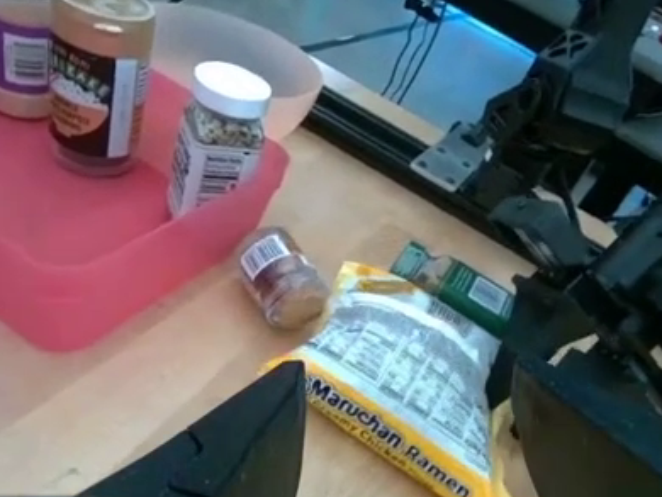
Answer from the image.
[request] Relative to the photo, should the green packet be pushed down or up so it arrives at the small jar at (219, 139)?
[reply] Up.
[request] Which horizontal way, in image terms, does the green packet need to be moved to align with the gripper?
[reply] Left.
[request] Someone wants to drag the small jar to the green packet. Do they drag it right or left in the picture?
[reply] Right.
